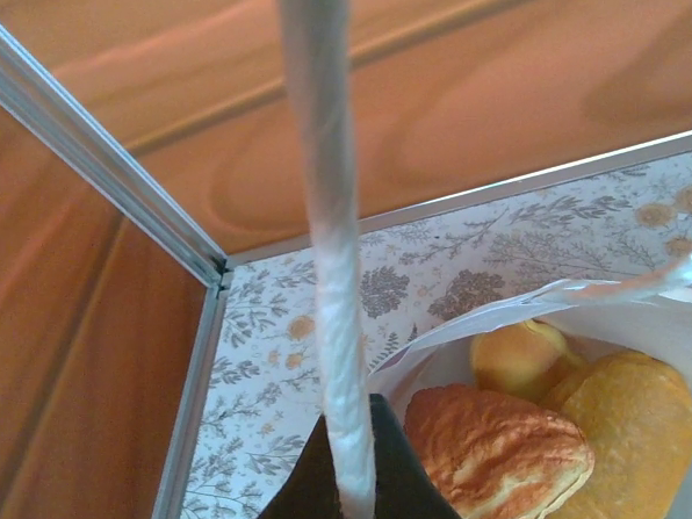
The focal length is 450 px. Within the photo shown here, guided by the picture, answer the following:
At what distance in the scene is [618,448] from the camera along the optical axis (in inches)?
7.51

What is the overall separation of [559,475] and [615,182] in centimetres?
35.7

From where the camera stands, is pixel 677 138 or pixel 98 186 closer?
pixel 677 138

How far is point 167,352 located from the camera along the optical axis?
0.55 meters

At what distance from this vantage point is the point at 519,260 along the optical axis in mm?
433

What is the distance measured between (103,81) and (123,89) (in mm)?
18

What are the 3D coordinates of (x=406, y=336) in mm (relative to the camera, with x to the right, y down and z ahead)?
(58, 73, 434)

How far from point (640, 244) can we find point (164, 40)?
0.46 meters

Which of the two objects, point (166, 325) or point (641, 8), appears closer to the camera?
point (641, 8)

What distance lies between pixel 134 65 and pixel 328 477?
1.538ft

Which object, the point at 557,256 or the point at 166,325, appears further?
the point at 166,325

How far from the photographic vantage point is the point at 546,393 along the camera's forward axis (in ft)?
0.71

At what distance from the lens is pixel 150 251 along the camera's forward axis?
562 mm

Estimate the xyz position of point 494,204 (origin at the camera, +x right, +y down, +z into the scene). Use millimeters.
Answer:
(159, -59, 486)

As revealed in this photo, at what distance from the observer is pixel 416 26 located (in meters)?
0.40

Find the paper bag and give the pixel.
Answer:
[475, 324]

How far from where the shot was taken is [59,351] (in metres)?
0.42

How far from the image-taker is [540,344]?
220mm
